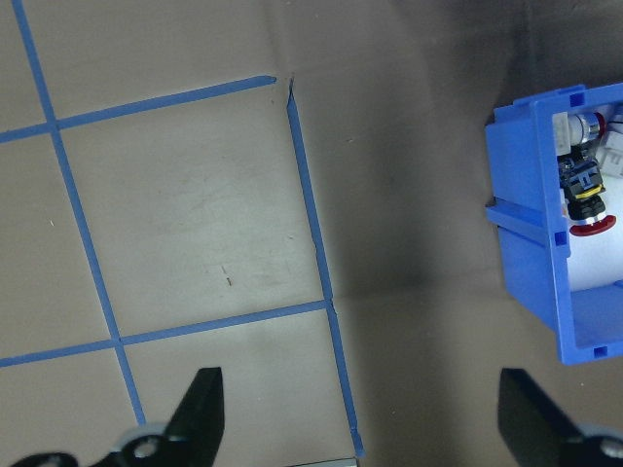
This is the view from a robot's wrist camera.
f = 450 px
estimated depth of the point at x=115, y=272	483 mm
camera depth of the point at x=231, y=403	512 mm
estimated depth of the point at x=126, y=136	454 mm
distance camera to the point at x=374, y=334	491 mm
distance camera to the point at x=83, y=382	511 mm
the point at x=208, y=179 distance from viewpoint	461 mm
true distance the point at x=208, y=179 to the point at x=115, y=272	145 mm
